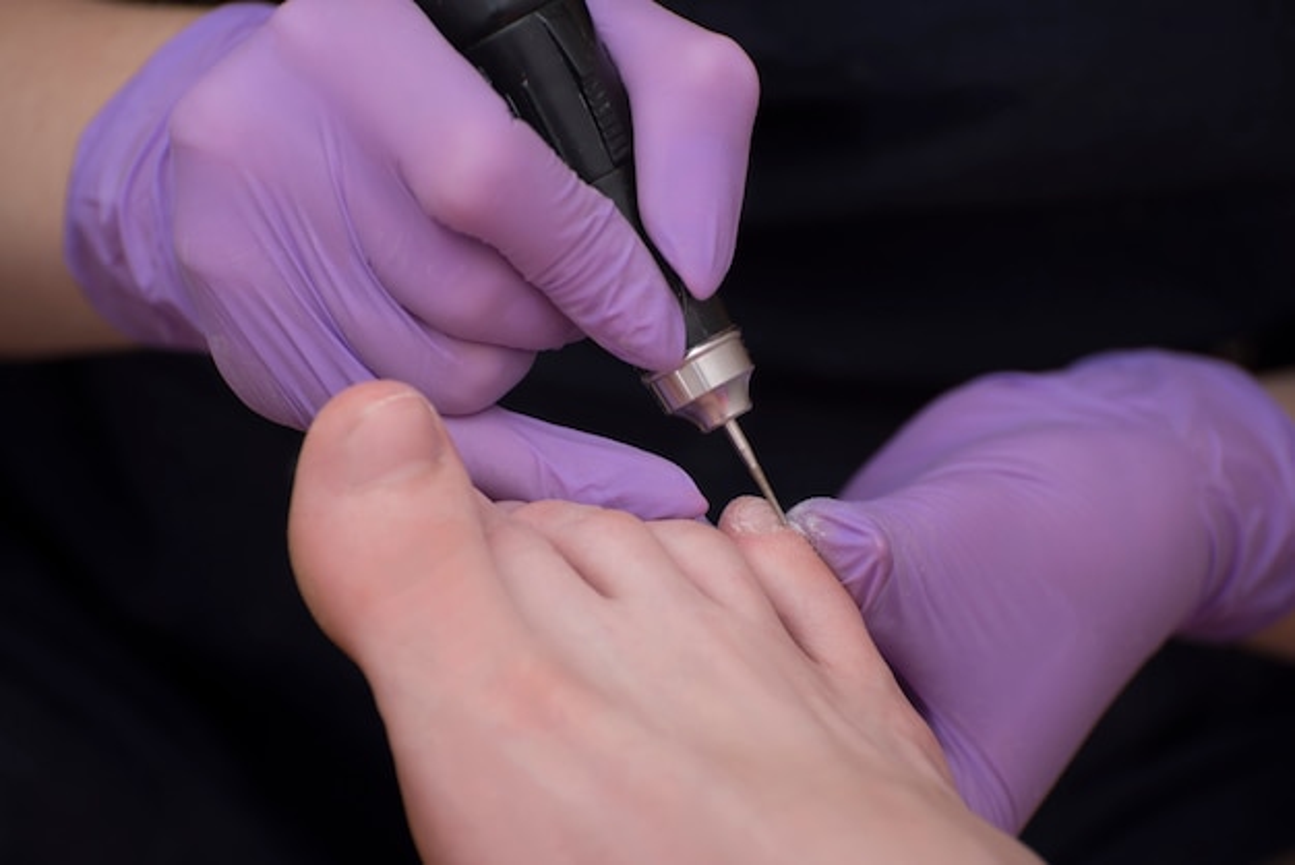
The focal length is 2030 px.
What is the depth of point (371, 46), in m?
0.320
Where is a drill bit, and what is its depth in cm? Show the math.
Location: (754, 466)
Edges: (729, 421), (785, 524)
Span in pixels = √((785 - 729)² + (524 - 421)²) = 117 px
True span ≈ 1.9 cm
Distance from the camera = focal length × true span / span in pixels = 2030 × 1.9 / 117 = 33.0 cm
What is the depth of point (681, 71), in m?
0.335
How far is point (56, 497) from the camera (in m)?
0.424
